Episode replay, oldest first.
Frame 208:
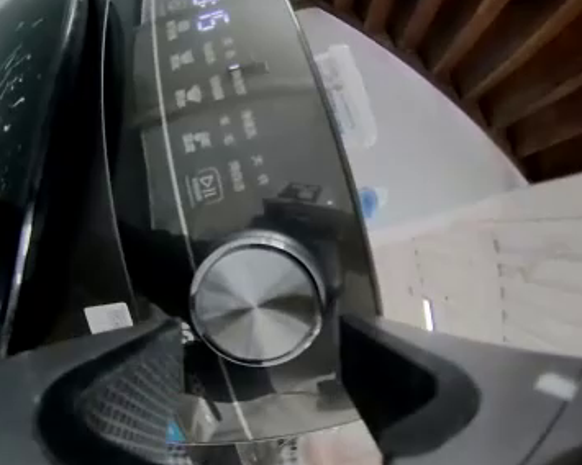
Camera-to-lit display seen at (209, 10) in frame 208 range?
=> about 118 millimetres
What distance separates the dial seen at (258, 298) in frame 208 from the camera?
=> about 112 millimetres
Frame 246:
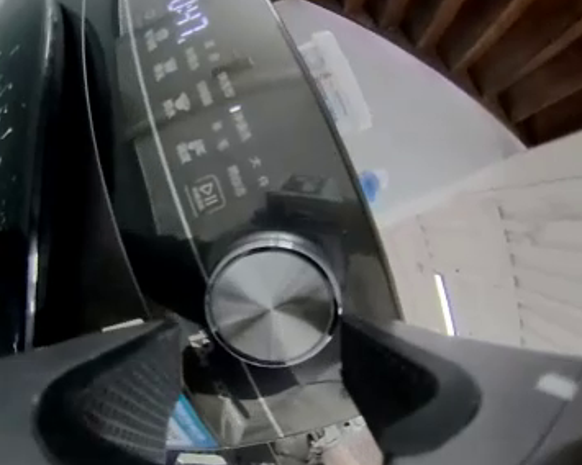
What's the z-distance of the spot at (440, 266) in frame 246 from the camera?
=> about 3468 millimetres
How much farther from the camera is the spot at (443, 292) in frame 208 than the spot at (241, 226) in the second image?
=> 3037 millimetres
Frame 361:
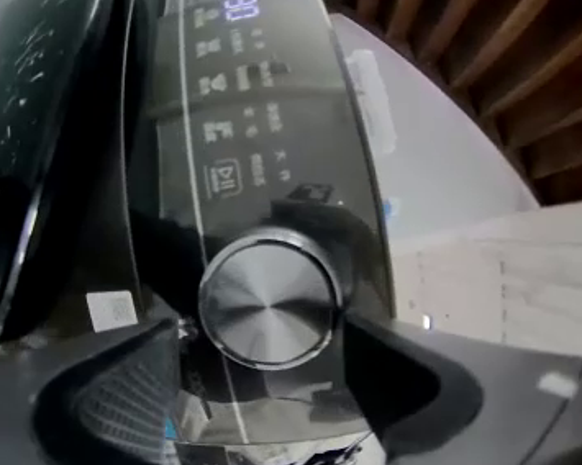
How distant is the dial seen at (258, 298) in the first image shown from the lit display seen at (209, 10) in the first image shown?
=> about 180 millimetres
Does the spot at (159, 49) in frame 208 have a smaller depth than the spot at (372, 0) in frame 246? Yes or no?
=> yes
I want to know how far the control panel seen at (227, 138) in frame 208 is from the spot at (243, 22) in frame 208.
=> about 82 millimetres
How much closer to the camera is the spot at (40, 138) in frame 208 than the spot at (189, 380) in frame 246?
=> 46 millimetres
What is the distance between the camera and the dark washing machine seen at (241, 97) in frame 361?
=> about 118 millimetres
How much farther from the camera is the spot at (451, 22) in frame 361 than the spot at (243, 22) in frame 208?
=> 858 millimetres
